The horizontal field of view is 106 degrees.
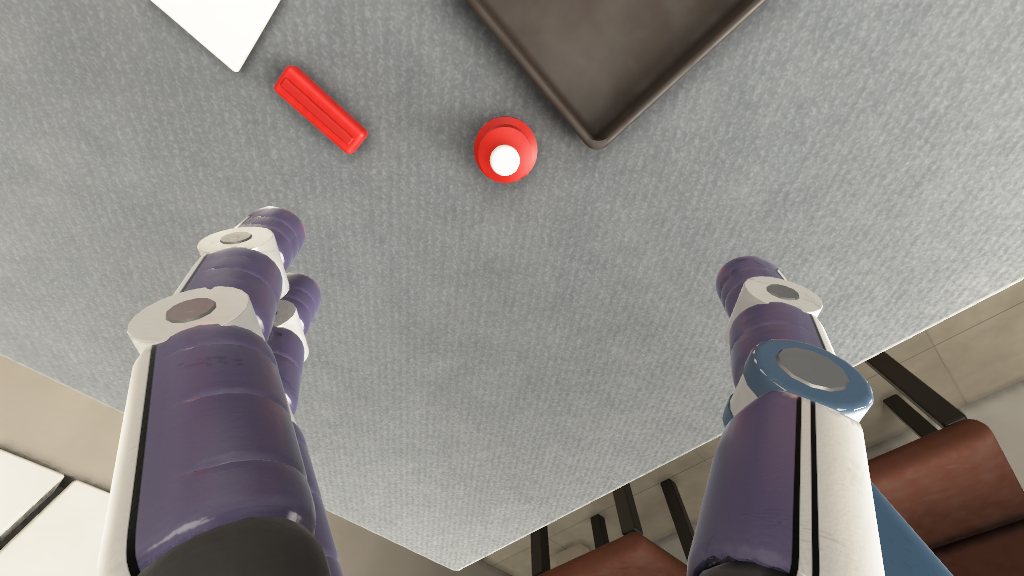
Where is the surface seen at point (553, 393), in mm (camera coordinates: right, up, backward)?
(49, -125, -460)

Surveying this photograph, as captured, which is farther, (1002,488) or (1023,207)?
(1002,488)

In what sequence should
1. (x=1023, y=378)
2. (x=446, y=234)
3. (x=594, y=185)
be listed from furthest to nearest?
(x=1023, y=378) → (x=446, y=234) → (x=594, y=185)

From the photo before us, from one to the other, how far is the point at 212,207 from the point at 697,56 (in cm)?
41.3

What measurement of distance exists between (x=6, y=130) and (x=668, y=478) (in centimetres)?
205.2

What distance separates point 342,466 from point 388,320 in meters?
0.26

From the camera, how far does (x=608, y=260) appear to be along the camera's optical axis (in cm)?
37.1

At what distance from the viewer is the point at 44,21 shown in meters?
0.28

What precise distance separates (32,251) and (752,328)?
585mm

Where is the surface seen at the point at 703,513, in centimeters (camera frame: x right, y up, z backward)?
(3.0, -3.5, -6.0)

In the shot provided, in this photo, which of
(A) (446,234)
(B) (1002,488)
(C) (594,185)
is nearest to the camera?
(C) (594,185)

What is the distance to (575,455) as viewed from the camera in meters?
0.52

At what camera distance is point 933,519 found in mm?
1100

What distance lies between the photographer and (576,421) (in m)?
0.48

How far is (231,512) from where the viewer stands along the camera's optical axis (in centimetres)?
4.0

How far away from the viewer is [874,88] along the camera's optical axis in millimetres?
297

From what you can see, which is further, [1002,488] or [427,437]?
[1002,488]

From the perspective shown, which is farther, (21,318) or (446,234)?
(21,318)

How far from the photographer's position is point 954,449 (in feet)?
3.13

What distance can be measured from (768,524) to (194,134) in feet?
1.39

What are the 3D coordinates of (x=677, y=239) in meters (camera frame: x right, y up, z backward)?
(0.154, 0.045, -0.360)

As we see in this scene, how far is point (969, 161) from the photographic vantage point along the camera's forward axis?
324 millimetres

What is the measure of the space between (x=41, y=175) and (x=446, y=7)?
0.38 metres
